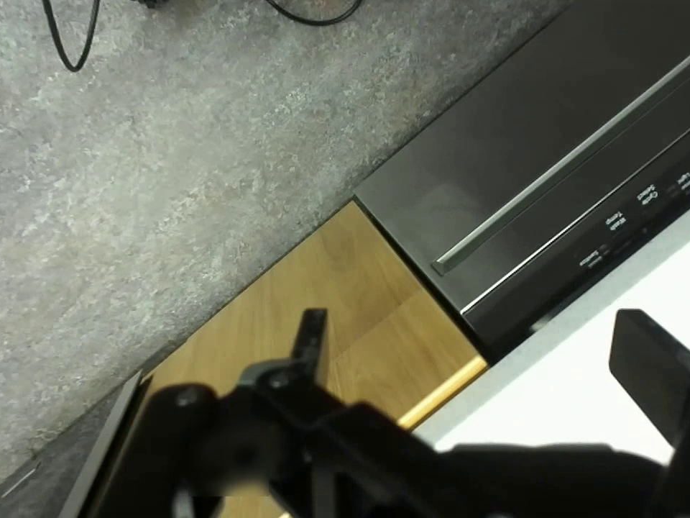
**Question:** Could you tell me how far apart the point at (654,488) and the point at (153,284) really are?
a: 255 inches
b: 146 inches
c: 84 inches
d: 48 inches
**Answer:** d: 48 inches

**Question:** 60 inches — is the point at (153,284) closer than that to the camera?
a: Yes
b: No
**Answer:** a: Yes

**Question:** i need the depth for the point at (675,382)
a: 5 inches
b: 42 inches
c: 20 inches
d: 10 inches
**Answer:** a: 5 inches

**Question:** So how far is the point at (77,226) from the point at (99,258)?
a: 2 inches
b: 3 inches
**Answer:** b: 3 inches

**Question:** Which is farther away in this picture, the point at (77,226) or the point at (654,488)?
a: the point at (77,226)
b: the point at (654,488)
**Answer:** a: the point at (77,226)

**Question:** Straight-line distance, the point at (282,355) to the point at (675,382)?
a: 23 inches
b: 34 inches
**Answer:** a: 23 inches

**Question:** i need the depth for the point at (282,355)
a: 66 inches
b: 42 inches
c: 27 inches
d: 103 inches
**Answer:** c: 27 inches

